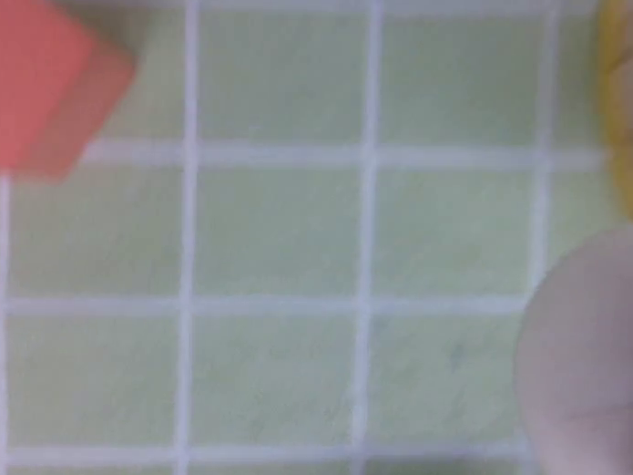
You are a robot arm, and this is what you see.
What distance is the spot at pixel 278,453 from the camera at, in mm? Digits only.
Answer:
238
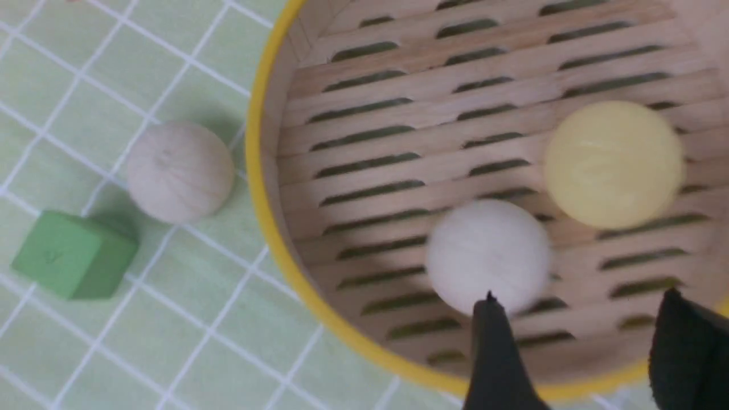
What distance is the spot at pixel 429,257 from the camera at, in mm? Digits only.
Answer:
226
